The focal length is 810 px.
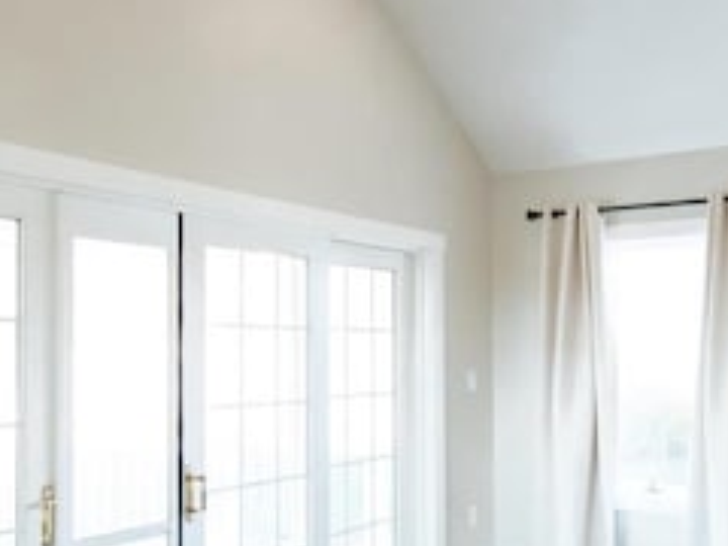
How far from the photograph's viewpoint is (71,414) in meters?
3.25

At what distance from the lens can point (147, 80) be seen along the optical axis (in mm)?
3500

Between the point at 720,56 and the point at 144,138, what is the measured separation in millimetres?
2652

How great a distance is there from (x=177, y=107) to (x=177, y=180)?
29 centimetres

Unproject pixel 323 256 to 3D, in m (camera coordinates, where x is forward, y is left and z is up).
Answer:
(4.24, 0.15, 0.07)

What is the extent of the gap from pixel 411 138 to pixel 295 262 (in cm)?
109

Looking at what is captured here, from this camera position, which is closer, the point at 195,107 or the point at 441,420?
the point at 195,107

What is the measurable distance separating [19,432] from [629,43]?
3.15m

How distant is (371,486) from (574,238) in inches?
73.3

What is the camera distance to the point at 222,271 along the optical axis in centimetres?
383

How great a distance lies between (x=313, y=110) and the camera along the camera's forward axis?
13.6ft

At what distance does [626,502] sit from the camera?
4.59 m

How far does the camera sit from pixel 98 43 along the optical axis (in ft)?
11.0

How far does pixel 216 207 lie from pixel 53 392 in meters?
0.99

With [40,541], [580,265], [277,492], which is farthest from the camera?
[580,265]

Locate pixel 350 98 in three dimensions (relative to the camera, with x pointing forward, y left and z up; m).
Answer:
(4.35, 0.01, 0.87)

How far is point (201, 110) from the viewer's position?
3.68m

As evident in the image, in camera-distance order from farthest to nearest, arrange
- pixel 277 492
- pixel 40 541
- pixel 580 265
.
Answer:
pixel 580 265
pixel 277 492
pixel 40 541

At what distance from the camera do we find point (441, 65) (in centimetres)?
475

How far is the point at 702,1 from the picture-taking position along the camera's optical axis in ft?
11.9

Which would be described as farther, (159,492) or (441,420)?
(441,420)

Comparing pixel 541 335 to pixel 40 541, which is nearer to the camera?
pixel 40 541

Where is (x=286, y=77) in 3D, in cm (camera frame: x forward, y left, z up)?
(403, 29, 89)
